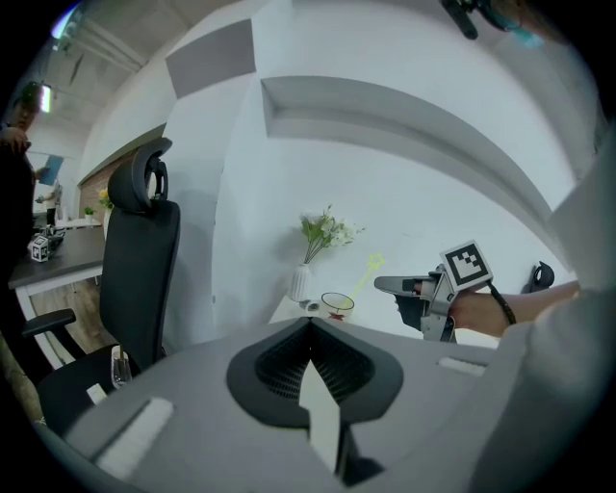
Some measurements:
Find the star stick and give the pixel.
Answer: (366, 277)
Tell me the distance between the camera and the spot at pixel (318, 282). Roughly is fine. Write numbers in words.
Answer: five hundred twenty-two millimetres
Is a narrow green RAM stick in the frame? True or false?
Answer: false
